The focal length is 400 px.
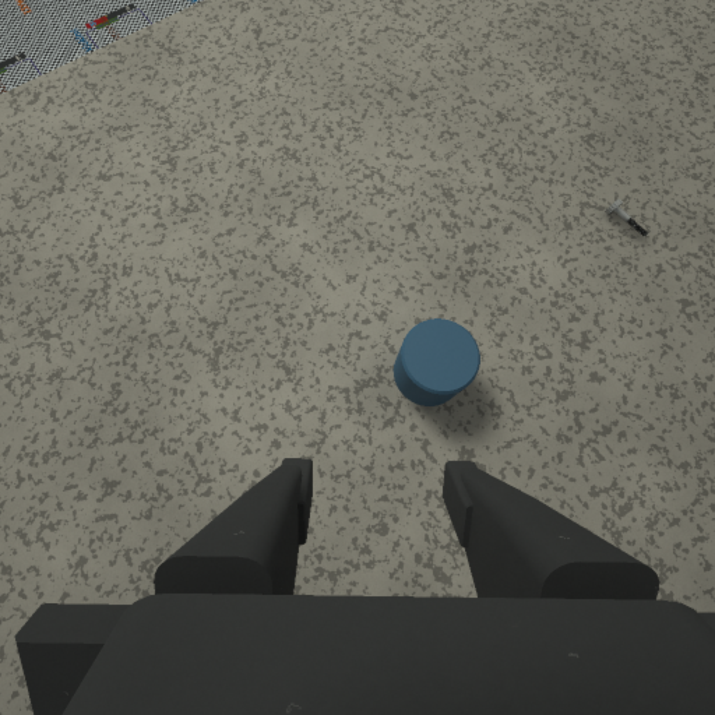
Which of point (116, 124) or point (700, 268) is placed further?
point (116, 124)

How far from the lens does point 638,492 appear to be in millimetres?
202

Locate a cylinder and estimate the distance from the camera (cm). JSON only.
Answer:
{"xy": [436, 362], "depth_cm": 18.2}

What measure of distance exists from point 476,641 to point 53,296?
10.50 inches

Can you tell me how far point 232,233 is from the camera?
238mm

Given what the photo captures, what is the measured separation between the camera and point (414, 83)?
0.908 ft

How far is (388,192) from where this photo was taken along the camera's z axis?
9.82 inches

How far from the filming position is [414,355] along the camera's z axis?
0.18 meters

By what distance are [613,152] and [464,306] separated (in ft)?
0.51

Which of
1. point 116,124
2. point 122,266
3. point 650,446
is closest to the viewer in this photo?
point 650,446

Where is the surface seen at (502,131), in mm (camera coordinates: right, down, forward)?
(97, -152, 266)

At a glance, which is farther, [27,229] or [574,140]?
[574,140]

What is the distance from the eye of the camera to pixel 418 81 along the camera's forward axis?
277 mm

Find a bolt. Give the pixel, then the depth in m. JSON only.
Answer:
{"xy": [624, 217], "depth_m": 0.241}

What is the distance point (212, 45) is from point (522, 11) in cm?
23.7

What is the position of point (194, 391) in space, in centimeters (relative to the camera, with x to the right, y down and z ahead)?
(-8.7, 1.8, 21.0)

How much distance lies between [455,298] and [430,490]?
106 millimetres

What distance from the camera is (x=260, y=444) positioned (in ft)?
0.67

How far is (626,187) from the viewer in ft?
0.84
